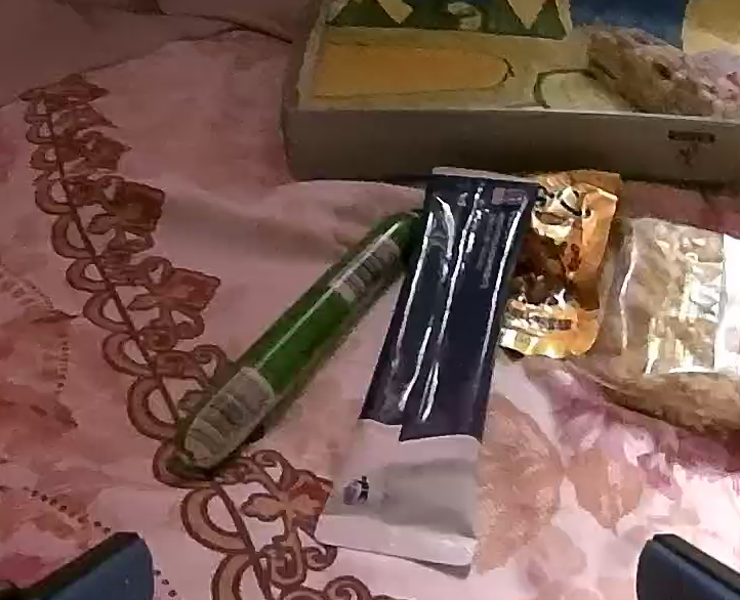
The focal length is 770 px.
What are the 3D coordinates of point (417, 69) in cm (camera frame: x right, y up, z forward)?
(2.8, 13.8, 43.9)

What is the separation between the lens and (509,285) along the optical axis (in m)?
0.266

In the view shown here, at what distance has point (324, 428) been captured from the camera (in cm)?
23.3

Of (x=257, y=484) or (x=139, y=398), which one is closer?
(x=257, y=484)

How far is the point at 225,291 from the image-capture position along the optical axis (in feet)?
0.902

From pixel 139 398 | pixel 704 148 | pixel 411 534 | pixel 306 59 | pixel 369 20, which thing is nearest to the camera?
pixel 411 534

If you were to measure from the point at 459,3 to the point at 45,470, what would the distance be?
428mm

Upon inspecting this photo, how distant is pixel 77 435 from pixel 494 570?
0.131 m

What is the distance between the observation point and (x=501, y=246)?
0.274 meters

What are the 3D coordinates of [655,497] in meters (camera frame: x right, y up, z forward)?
(0.085, -0.058, 0.210)

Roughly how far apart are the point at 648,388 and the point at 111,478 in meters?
0.167

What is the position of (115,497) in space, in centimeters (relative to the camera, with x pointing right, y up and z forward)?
(-7.3, -5.5, 20.3)

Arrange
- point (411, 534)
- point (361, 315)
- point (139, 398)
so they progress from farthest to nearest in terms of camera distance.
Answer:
point (361, 315) > point (139, 398) > point (411, 534)

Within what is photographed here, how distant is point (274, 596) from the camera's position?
0.187 metres

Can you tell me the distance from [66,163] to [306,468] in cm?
20.0

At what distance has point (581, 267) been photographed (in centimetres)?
28.4

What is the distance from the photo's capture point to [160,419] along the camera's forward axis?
0.229m

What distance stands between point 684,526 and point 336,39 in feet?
1.254

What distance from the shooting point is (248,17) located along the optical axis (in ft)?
1.659

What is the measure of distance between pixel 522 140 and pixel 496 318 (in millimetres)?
106

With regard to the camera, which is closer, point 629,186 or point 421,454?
point 421,454

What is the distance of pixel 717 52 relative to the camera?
17.36 inches

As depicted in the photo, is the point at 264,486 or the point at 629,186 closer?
the point at 264,486
